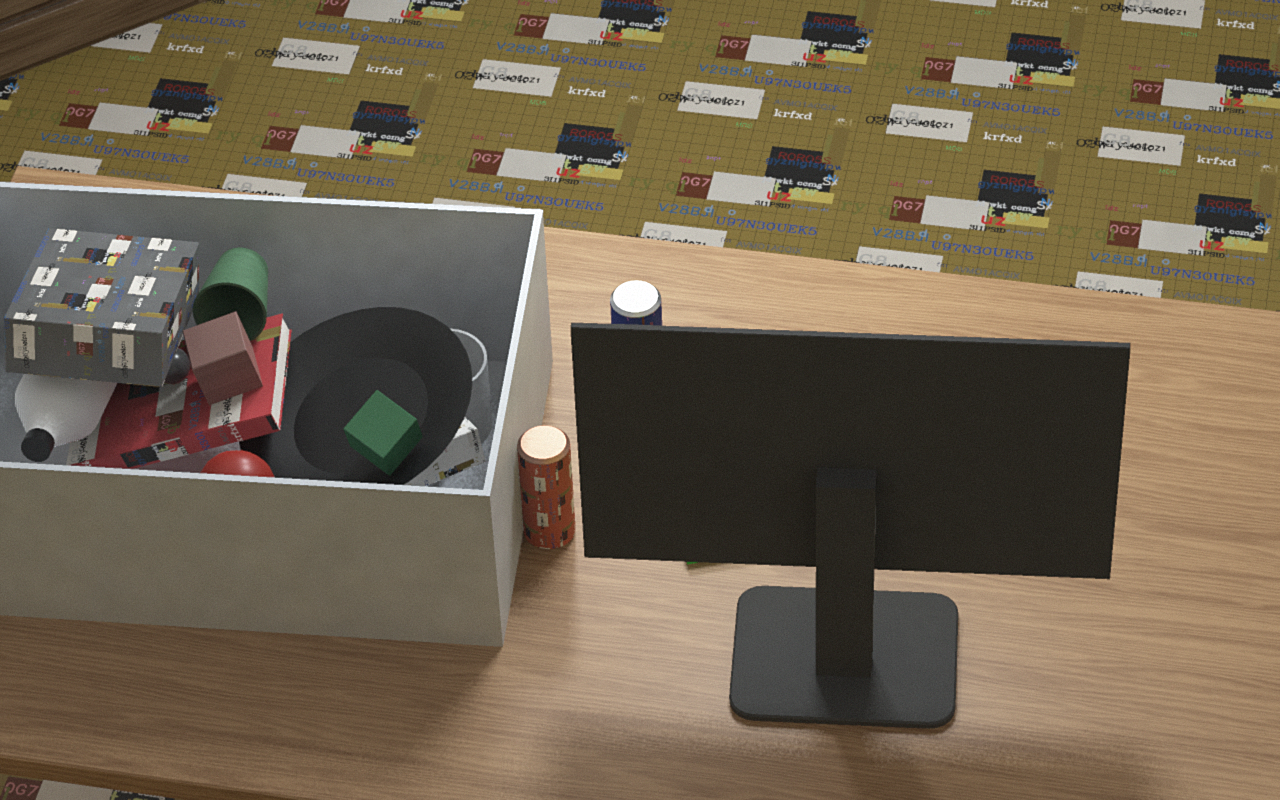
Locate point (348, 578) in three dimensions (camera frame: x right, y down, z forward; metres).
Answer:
(-0.285, 0.175, 3.671)

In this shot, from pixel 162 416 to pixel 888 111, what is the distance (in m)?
1.677

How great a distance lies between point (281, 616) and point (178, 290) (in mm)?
343

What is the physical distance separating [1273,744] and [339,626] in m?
0.921

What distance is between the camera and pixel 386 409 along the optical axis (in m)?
3.685

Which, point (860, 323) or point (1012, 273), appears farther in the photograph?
point (1012, 273)

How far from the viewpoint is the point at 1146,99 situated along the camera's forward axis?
17.039 ft

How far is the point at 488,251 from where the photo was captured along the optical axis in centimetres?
388.1

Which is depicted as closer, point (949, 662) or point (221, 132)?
point (949, 662)

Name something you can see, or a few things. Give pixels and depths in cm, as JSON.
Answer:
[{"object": "plate", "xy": [347, 380], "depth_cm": 381.9}, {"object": "cup", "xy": [235, 291], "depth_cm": 389.1}]

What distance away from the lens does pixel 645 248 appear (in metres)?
4.115

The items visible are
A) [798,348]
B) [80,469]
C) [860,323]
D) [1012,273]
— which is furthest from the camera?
[1012,273]

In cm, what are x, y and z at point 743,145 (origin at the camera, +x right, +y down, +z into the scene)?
(14.2, -34.9, 515.3)

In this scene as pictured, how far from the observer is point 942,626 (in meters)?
3.708

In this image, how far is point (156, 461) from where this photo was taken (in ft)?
12.405

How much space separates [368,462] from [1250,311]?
977mm

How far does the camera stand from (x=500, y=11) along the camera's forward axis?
5.368 m

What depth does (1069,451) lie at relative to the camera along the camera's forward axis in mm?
3453
